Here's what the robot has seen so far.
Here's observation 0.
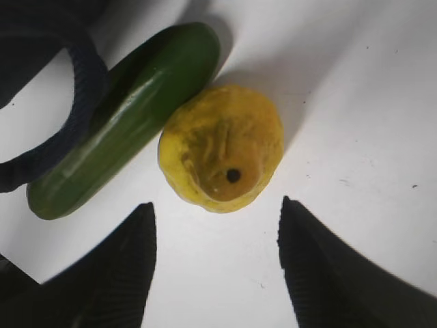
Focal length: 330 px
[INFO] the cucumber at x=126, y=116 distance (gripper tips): 99 millimetres
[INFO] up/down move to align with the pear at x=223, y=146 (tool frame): 10 millimetres up
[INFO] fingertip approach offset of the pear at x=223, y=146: 45 millimetres
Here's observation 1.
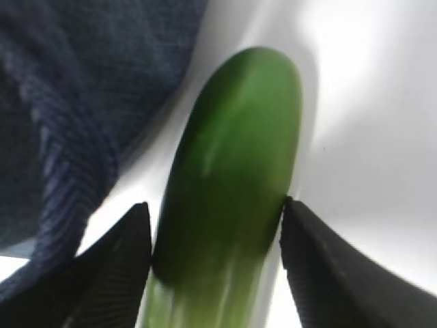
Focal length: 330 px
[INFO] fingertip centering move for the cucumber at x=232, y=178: 5 millimetres to the right and 19 millimetres up
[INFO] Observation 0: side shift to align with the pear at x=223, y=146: 4 millimetres to the right
